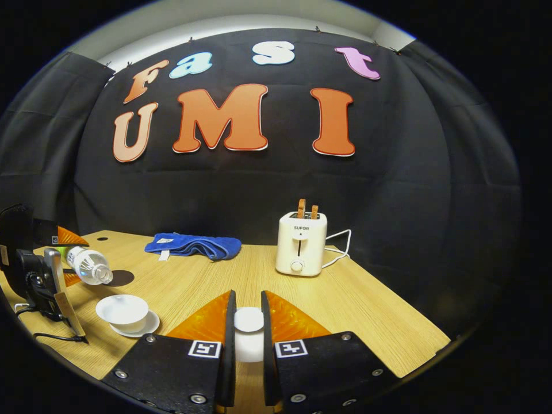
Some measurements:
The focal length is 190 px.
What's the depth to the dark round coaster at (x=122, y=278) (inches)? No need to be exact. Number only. 12
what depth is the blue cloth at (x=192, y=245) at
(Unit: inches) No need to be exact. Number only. 22
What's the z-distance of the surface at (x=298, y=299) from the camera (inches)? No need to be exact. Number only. 13
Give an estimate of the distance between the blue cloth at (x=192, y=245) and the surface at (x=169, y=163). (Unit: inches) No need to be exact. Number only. 15
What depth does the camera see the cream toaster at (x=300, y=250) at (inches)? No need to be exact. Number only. 16
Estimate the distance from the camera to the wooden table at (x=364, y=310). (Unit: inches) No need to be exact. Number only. 10
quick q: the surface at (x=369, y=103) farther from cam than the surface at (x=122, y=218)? No.
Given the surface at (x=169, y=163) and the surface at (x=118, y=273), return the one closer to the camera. surface at (x=118, y=273)
